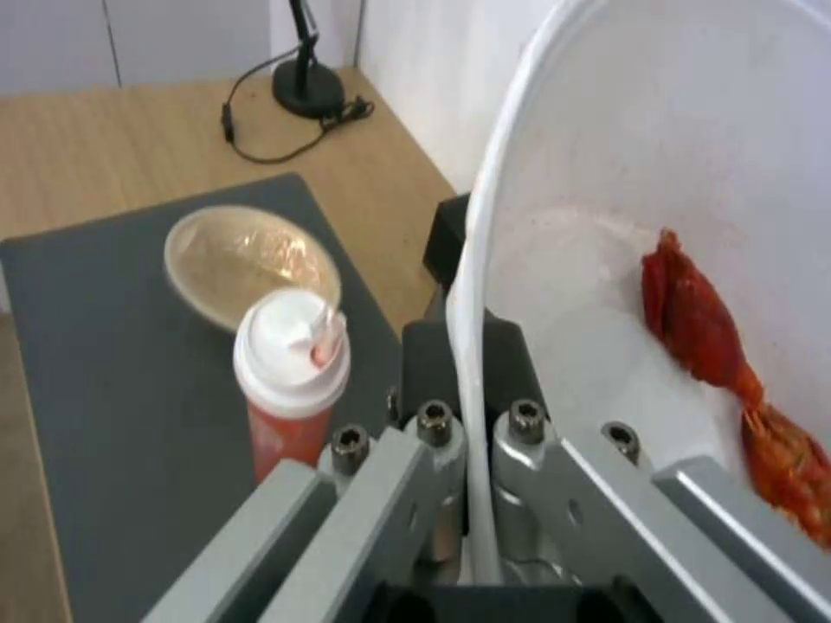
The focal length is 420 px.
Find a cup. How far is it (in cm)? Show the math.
Pixel: (293, 357)
Opposite edges: (243, 390), (349, 369)
Span in the image = √((349 − 243)² + (390 − 369)²) = 108 px
True span ≈ 7.9 cm
Depth = focal length × true span / span in the image = 420 × 7.9 / 108 = 30.7 cm
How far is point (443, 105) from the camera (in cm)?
83.0
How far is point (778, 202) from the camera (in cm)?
18.0
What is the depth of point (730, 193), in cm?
18.7
